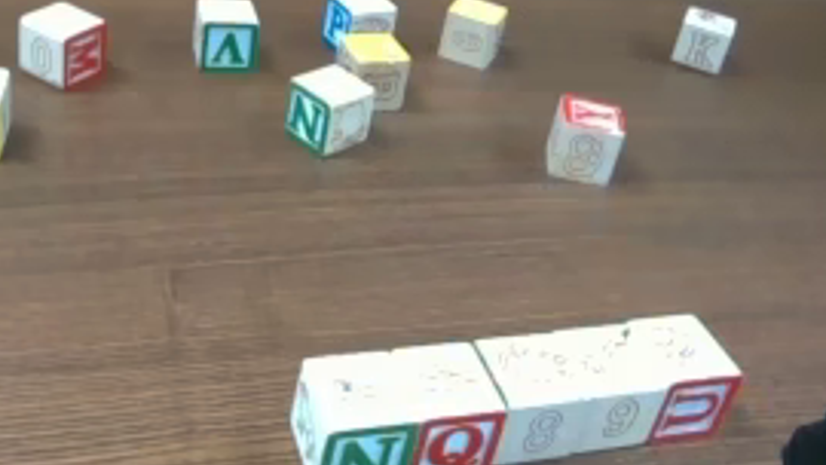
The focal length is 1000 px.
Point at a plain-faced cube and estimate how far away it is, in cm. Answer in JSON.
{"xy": [65, 32], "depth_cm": 47.9}
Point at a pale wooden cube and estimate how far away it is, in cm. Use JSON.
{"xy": [377, 62], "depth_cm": 50.1}
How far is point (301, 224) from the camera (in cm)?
41.9
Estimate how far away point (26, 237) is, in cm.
38.6
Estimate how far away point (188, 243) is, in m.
0.398
